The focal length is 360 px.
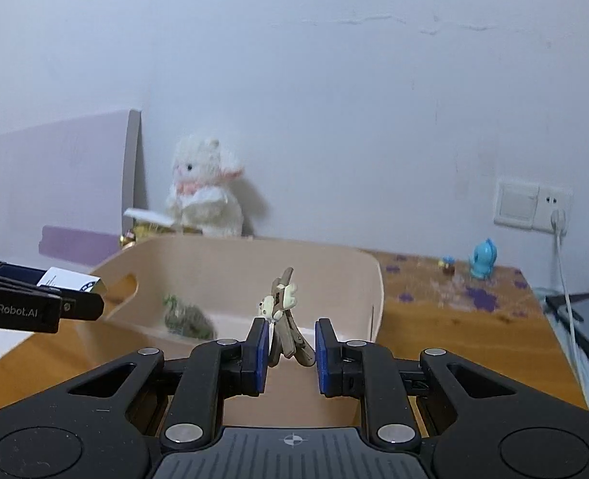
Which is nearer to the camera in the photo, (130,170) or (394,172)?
(394,172)

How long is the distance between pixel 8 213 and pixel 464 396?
4.297 feet

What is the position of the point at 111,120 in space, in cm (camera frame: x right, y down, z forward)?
(-43.7, -28.7, 74.7)

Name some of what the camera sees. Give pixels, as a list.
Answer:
- clip [285, 322]

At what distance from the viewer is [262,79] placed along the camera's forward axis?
67.0cm

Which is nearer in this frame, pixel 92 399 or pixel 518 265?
pixel 92 399

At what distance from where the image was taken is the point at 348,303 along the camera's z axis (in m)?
0.422

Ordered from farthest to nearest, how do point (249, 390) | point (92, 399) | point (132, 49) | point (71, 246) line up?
point (71, 246)
point (132, 49)
point (249, 390)
point (92, 399)

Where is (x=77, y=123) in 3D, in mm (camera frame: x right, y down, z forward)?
(-561, -304, 776)

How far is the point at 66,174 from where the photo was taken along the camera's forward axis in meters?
0.805

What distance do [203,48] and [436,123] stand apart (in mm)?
499

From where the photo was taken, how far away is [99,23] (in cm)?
71.2

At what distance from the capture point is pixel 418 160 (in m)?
0.643

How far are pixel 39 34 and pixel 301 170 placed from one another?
0.949 metres

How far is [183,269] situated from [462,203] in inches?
20.42

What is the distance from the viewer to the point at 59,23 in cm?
73.8

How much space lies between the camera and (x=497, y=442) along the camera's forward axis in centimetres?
4.9

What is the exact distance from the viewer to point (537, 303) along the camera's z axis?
0.510 meters
